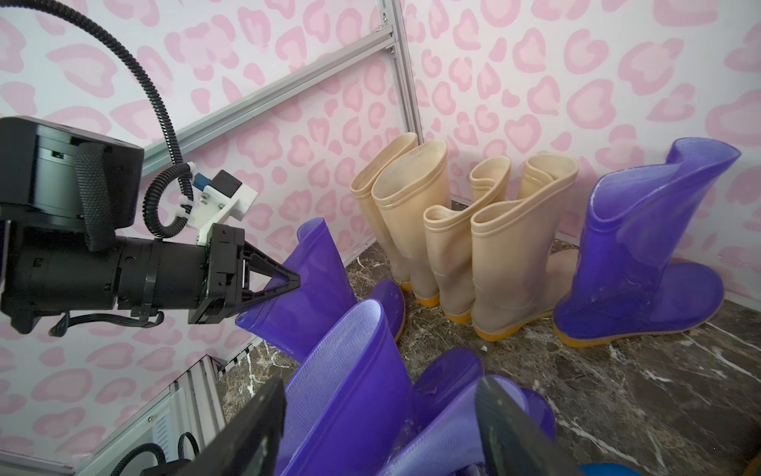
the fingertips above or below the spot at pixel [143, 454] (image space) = above
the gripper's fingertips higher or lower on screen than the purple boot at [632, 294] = lower
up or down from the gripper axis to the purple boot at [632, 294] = down
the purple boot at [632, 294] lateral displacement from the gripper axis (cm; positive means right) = 32.4
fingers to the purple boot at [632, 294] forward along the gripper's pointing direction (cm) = 21.4
